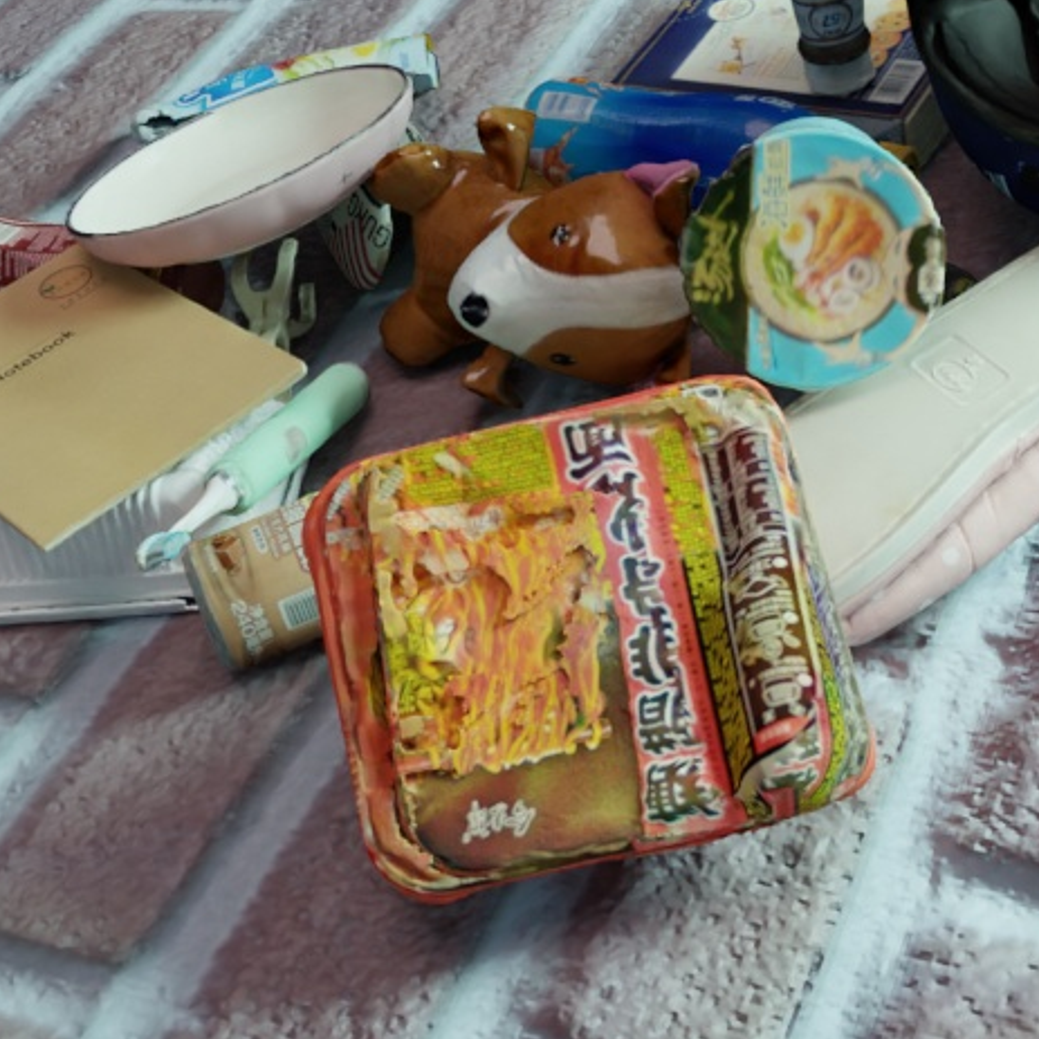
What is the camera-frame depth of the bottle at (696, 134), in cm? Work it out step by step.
Edge pixels: (530, 92), (827, 117)
Physical size across the view ≈ 15.7 cm
Size in pixels = √((827 − 530)² + (117 − 92)²) = 298 px
Focal length ≈ 2060 px
Distance from the camera = focal length × physical size / size in pixels = 2060 × 15.7 / 298 = 108.5 cm
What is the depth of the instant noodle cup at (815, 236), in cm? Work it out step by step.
Edge pixels: (813, 116), (813, 391)
Physical size across the view ≈ 12.1 cm
Size in pixels = 391 − 116 = 275 px
Distance from the camera = focal length × physical size / size in pixels = 2060 × 12.1 / 275 = 90.6 cm
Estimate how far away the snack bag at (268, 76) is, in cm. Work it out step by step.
Edge pixels: (137, 115), (437, 62)
Physical size across the view ≈ 18.6 cm
Size in pixels = √((437 − 137)² + (115 − 62)²) = 305 px
Distance from the camera = focal length × physical size / size in pixels = 2060 × 18.6 / 305 = 125.6 cm
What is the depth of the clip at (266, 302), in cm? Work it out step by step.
Edge pixels: (249, 254), (283, 352)
Physical size across the view ≈ 5.3 cm
Size in pixels = √((283 − 249)² + (352 − 254)²) = 104 px
Distance from the camera = focal length × physical size / size in pixels = 2060 × 5.3 / 104 = 105.0 cm
